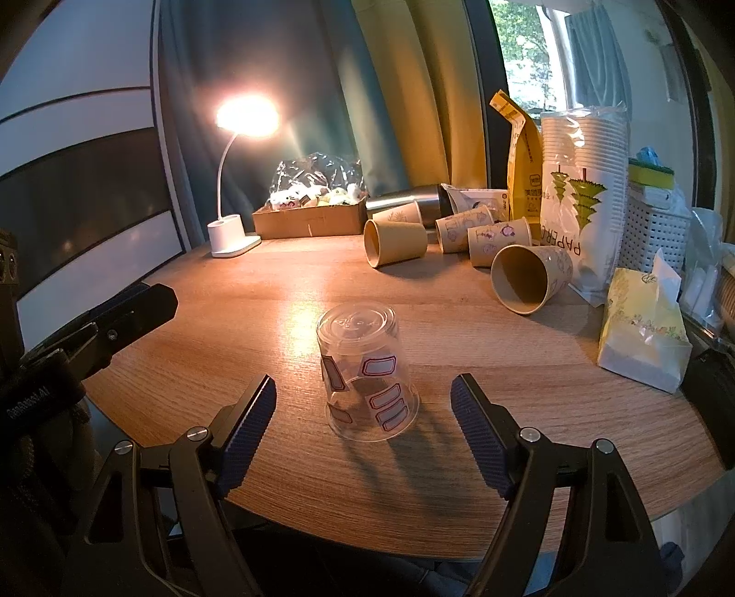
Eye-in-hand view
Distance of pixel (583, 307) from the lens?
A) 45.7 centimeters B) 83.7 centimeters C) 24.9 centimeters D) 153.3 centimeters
C) 24.9 centimeters
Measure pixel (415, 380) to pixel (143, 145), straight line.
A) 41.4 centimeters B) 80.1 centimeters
B) 80.1 centimeters
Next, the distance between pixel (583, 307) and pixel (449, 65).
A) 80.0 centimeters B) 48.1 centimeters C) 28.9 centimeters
B) 48.1 centimeters
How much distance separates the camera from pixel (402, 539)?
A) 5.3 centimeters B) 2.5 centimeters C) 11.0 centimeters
C) 11.0 centimeters
